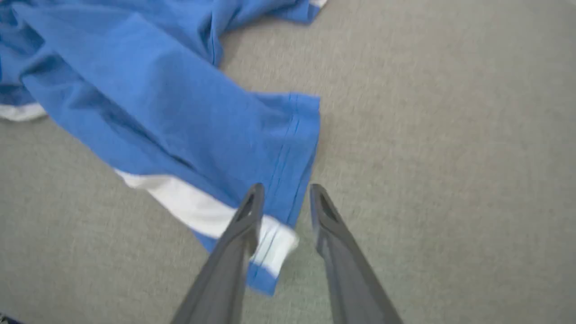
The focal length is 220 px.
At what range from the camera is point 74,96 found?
142 mm

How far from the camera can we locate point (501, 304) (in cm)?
12.8

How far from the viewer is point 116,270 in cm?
13.3

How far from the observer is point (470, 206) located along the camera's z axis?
0.147 m

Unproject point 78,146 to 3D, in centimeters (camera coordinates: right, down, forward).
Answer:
(-15.6, -1.1, 16.3)

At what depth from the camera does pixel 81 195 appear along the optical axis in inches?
5.91

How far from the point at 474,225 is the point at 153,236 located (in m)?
0.209

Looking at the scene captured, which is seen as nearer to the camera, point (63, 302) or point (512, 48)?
point (63, 302)

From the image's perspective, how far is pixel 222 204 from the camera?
134 millimetres

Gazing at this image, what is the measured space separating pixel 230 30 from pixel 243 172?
0.139 m

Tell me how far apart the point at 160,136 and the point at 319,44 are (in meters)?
0.151

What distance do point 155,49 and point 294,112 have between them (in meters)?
0.094

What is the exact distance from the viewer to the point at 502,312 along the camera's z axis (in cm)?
12.6

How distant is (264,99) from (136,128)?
0.282ft

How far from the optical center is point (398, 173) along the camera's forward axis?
0.152 meters

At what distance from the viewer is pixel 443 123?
0.170 meters

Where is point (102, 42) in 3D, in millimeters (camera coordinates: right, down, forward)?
(-124, -81, 146)

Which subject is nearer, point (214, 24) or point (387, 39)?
point (214, 24)

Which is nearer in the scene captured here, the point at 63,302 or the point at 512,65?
the point at 63,302

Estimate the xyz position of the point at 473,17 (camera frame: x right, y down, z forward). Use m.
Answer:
(0.205, -0.157, 0.232)

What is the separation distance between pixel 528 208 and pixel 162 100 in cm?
25.7
